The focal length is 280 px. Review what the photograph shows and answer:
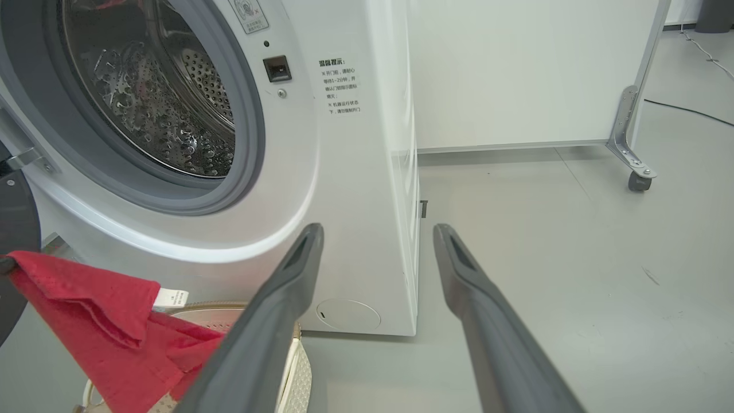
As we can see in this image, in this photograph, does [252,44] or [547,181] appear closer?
[252,44]

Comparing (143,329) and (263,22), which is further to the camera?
(143,329)

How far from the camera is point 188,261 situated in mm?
433

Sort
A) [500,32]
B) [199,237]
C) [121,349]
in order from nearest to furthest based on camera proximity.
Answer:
1. [121,349]
2. [199,237]
3. [500,32]

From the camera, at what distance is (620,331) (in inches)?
18.00

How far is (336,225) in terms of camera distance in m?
0.342

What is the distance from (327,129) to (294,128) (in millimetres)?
44

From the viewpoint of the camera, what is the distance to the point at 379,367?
482mm

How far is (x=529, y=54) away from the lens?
0.684 meters

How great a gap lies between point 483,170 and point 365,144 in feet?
2.497

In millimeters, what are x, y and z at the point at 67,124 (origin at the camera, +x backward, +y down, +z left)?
(-354, -132, 392)

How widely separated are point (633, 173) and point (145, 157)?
1.078m

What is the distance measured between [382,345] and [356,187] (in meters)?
0.337

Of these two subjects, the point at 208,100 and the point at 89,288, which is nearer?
the point at 89,288

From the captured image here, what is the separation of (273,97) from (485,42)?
65.5 cm

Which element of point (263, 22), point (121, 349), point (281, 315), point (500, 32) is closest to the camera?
point (281, 315)

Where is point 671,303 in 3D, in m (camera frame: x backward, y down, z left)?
(-0.474, 0.143, -0.552)

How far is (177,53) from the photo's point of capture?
24.00 inches

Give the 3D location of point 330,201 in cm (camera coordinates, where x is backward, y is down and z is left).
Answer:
(-32.0, -2.7, 4.0)

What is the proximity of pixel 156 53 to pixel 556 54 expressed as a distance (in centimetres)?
92.1

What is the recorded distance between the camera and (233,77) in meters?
0.263

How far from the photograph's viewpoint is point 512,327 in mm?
70

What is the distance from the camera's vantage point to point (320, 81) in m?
0.239
